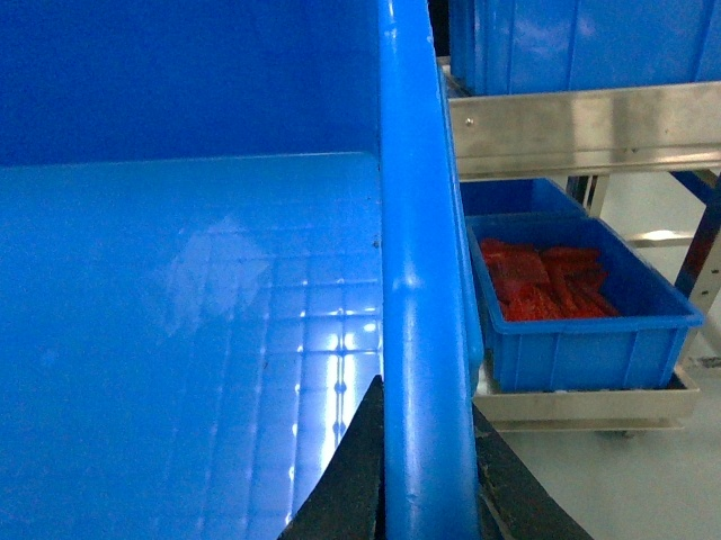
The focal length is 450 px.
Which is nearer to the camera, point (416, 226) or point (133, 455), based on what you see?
point (416, 226)

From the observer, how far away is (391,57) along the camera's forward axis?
124 millimetres

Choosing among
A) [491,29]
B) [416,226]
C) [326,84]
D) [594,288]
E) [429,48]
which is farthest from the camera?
[594,288]

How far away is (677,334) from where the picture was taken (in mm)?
865

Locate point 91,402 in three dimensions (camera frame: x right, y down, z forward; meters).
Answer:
(-0.149, 0.066, 0.245)

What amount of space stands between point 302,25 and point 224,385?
193 millimetres

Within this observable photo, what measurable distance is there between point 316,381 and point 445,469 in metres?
0.183

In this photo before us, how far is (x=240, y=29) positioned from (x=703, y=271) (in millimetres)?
970

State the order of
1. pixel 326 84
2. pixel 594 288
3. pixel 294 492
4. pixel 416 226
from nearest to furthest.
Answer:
pixel 416 226
pixel 294 492
pixel 326 84
pixel 594 288

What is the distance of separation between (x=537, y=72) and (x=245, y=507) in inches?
20.19

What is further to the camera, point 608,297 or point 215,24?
point 608,297

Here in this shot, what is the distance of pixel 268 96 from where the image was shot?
280 millimetres

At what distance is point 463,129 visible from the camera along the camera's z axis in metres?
0.529

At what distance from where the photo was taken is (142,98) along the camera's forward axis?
28.0 cm

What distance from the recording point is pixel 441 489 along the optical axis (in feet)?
0.222

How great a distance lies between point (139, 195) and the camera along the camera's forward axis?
1.022 ft

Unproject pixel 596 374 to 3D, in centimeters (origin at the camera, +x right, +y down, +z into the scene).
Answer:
(48.3, 19.7, 94.8)

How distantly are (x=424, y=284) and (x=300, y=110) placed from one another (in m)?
0.237

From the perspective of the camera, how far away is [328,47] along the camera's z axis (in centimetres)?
24.2

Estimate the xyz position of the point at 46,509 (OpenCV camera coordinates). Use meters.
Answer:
(-0.155, 0.111, 0.219)

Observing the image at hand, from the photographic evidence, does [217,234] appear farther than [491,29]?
No

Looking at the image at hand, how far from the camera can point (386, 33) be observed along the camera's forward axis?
131 mm

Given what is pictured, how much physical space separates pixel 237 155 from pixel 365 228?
11.1 centimetres
